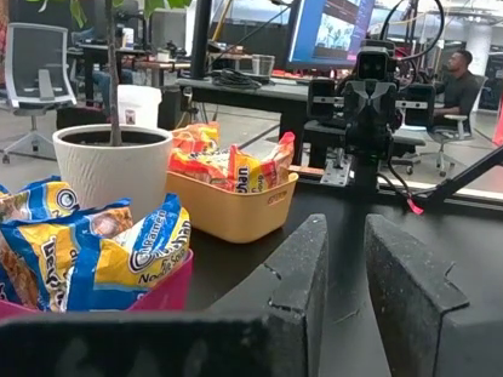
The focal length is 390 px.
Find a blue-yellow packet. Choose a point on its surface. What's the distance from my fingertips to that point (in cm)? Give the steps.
Where the fingertips would meet: at (347, 231), depth ≈ 11.0 cm
Blue-yellow packet: at (123, 266), depth ≈ 28.2 cm
Forward = object depth - fingertip depth = 28.2 - 11.0 = 17.2 cm
Right of the fingertips ≈ -14.6 cm
Down from the fingertips ≈ 5.6 cm
Distance = √(forward² + right² + down²) = √(17.2² + (-14.6)² + 5.6²) = 23.2 cm
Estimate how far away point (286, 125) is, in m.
1.191
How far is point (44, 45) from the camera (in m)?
3.286
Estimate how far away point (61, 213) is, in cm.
33.8
